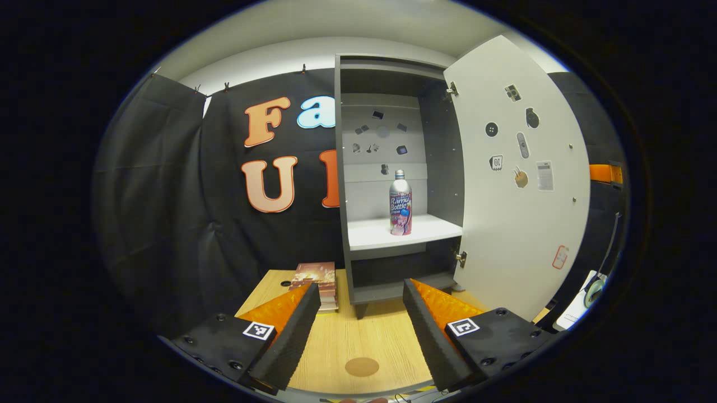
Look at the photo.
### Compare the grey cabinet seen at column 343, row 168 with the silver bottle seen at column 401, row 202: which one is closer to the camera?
grey cabinet

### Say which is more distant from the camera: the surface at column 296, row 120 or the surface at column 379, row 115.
surface at column 296, row 120

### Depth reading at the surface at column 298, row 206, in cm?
89.4

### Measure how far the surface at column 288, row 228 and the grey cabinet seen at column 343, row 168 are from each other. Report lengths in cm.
65.5

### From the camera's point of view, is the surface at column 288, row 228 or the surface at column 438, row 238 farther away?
surface at column 288, row 228

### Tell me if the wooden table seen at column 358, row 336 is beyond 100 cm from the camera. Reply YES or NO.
NO

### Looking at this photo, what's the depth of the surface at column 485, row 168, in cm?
37.7

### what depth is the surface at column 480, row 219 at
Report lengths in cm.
41.4

